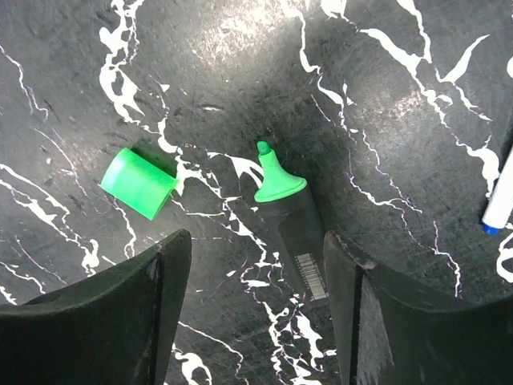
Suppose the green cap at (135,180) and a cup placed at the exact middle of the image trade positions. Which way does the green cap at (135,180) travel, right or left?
right
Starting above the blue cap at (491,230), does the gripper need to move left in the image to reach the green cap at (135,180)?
yes
